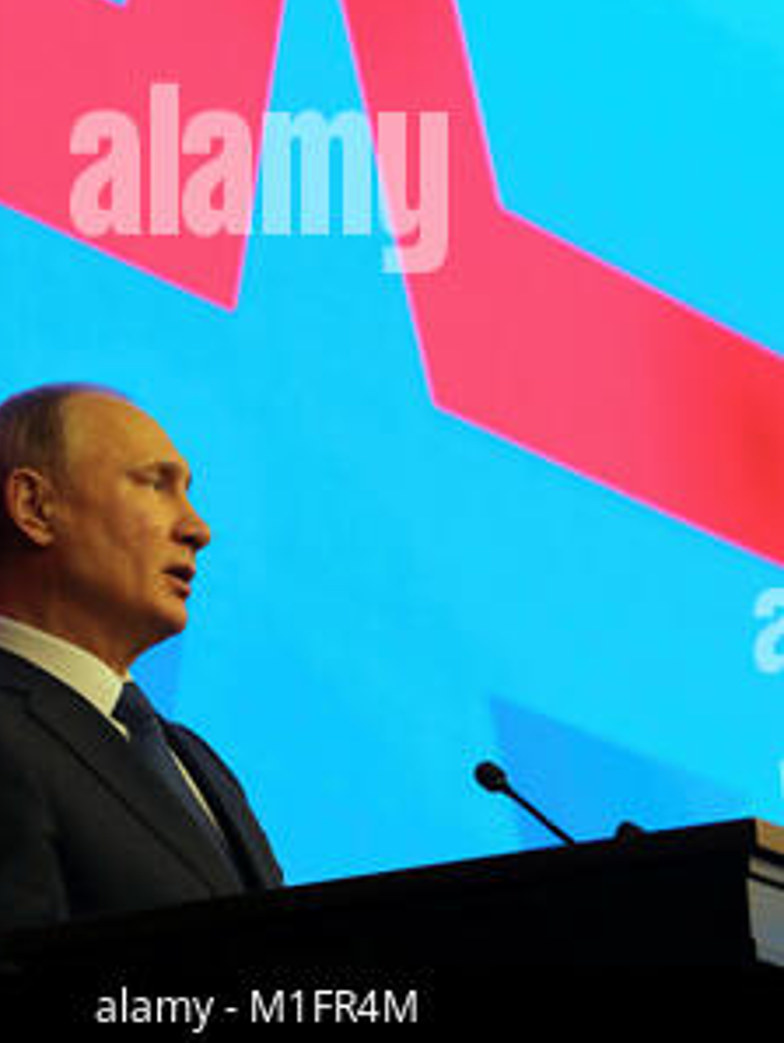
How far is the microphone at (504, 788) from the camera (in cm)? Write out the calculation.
Edge pixels: (478, 762), (564, 845)
True size parallel to the image plane: about 10.5 cm
Size in the image = sqrt((564 - 478)^2 + (845 - 762)^2) = 120 px
Focal length: about 5840 px
Distance from the camera = focal length * true size / size in the image = 5840 * 10.5 / 120 = 511.0 cm
